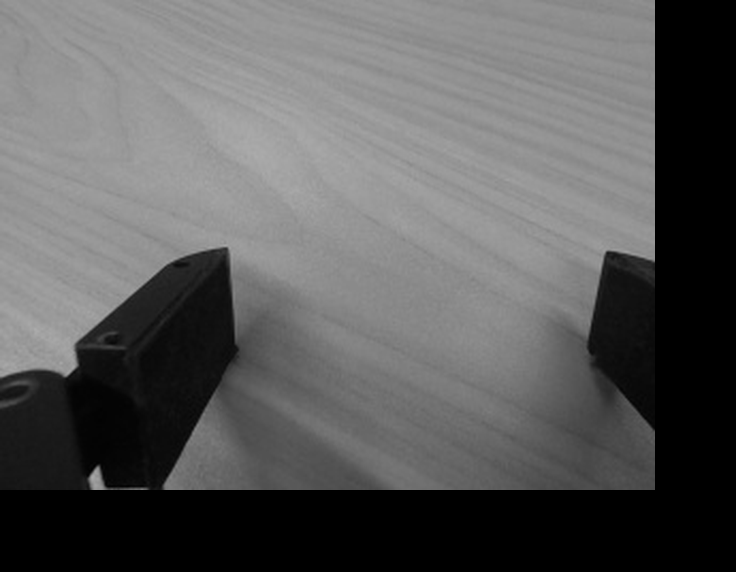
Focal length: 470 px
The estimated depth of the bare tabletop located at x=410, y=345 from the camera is 10.1 cm.
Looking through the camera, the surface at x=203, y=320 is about 7.7 cm away.
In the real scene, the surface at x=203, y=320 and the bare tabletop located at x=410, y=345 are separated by 4.6 cm, point to point.
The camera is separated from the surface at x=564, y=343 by 9.8 cm.
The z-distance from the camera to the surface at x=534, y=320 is 10.1 cm.
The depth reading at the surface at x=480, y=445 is 9.0 cm.
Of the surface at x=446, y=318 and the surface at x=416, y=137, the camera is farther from the surface at x=416, y=137.
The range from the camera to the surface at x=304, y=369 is 10.1 cm.
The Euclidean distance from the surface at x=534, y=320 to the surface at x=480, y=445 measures 3.0 cm.
